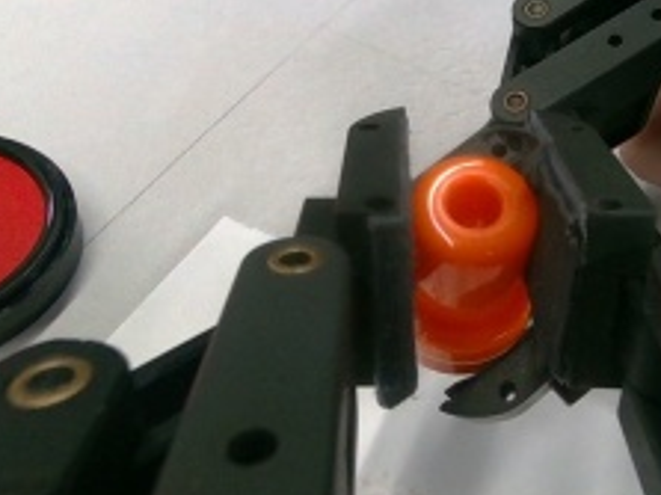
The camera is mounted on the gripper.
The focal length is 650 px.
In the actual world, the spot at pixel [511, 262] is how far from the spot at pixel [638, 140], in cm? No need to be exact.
About 9 cm.
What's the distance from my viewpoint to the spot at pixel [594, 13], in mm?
About 128 mm from the camera.
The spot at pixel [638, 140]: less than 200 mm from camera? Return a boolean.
true
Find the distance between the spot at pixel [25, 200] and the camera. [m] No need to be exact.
0.18 m.
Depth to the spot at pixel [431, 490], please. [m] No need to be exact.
Maybe 0.15 m.
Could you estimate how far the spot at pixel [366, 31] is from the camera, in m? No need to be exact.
The spot at pixel [366, 31] sits about 0.26 m away.
